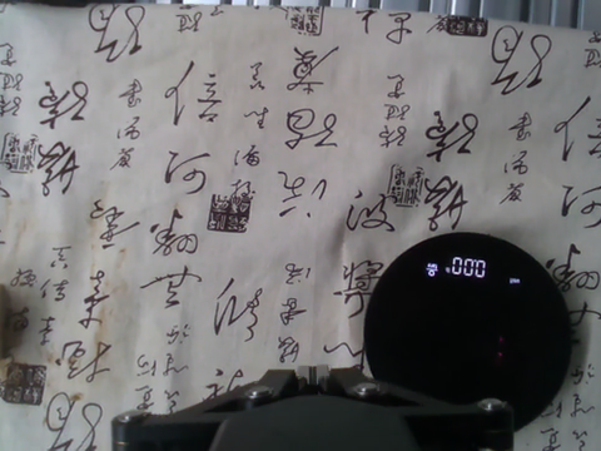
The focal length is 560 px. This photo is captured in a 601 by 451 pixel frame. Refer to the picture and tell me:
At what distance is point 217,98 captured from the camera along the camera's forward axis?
1.464 ft

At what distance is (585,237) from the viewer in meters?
0.413

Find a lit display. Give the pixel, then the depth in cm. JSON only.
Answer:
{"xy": [466, 269], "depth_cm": 40.3}

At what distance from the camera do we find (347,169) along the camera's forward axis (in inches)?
16.81

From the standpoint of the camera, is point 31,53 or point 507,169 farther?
point 31,53

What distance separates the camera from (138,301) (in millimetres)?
439

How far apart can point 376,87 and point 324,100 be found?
0.134 feet

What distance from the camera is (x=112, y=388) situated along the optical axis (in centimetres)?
43.6

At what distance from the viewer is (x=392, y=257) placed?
16.96 inches

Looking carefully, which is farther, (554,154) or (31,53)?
(31,53)

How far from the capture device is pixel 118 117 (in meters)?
0.451

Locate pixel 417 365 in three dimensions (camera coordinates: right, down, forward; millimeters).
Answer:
(84, 100, 403)

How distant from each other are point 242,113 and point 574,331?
0.987 feet

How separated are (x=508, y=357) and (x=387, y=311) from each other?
91 mm

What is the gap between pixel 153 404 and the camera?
0.432 m

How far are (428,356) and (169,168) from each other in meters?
0.242

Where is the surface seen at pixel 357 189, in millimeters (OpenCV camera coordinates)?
(43, -27, 425)

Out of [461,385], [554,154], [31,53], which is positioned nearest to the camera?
[461,385]
